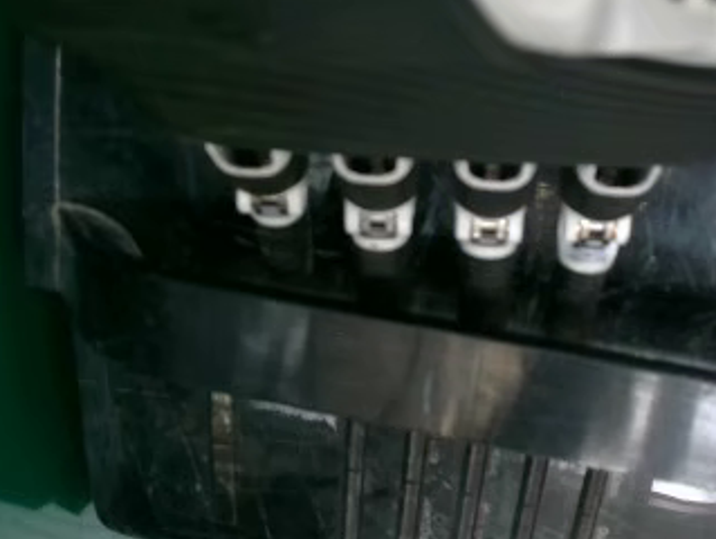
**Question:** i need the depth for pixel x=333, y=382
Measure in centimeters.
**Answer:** 20.4 centimeters

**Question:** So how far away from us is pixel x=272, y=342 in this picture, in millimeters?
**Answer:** 203 millimeters

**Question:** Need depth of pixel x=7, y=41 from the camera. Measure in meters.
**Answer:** 0.223 meters

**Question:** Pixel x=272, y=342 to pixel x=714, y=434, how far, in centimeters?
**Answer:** 10.4 centimeters

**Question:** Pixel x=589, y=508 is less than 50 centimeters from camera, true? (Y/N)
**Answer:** Y

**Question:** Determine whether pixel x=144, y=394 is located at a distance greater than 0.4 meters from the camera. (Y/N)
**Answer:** N

